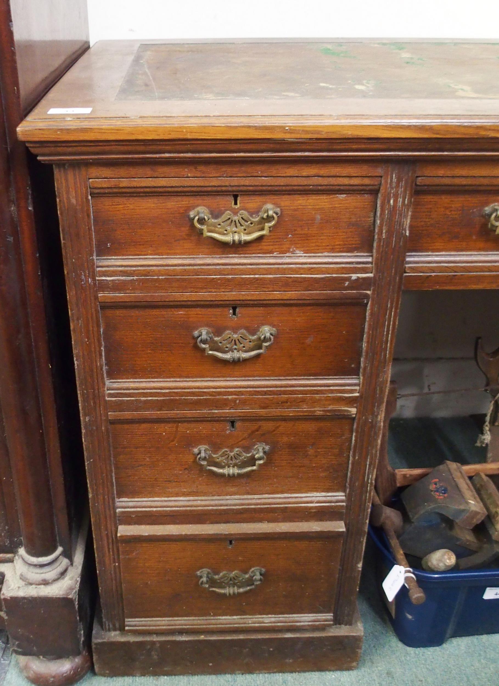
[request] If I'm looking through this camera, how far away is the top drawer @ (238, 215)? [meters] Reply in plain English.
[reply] 1.12 m or so.
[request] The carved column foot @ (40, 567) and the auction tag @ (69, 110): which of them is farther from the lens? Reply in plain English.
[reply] My answer is the carved column foot.
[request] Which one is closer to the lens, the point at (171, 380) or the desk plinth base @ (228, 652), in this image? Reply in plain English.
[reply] It looks like the point at (171, 380) is nearer.
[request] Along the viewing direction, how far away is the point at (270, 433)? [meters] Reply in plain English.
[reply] Roughly 1.26 m from the viewpoint.
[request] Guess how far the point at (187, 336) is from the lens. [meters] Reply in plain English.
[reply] It's about 1.19 m away.
